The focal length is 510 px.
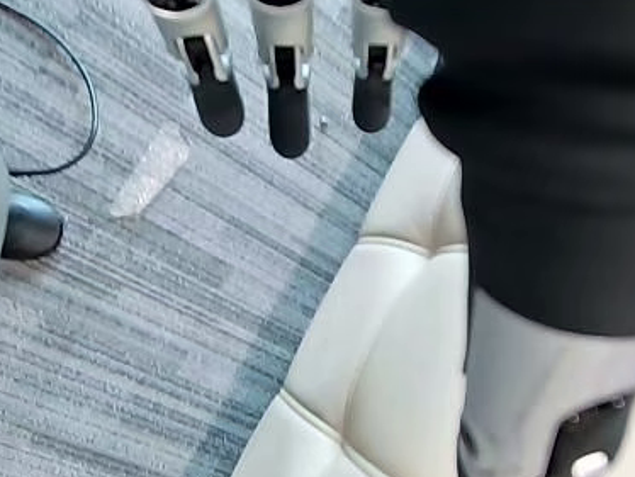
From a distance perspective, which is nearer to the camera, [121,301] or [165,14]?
[165,14]

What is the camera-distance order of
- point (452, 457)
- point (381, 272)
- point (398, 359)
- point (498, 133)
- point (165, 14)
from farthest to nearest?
point (381, 272), point (398, 359), point (452, 457), point (165, 14), point (498, 133)

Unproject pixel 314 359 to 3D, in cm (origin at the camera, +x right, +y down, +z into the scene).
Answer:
(-0.2, 12.6, 54.3)

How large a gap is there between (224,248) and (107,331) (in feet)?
0.531

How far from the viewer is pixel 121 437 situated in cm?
59.6

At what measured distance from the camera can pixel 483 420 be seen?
74 millimetres

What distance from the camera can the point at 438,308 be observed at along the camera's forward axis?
0.423 m

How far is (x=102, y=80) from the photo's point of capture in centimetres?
59.1

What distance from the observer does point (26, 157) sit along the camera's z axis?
55.8cm

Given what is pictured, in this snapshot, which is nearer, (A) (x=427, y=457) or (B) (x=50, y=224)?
(A) (x=427, y=457)

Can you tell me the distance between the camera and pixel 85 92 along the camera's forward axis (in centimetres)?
58.4

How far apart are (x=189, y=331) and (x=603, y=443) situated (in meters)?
0.600

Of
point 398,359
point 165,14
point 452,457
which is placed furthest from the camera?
point 398,359

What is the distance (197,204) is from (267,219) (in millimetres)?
92

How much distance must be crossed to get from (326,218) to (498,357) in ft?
2.126

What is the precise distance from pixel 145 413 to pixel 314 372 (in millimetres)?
220

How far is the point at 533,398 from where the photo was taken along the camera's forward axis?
6.5 cm

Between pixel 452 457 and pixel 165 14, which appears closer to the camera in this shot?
pixel 165 14

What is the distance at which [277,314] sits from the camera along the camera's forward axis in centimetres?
68.1

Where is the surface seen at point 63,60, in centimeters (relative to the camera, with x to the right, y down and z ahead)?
(-27.6, -19.6, 57.4)

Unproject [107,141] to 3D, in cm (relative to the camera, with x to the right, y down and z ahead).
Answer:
(-23.6, -11.1, 59.3)

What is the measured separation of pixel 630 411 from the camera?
0.218ft

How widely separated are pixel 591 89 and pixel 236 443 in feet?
2.228
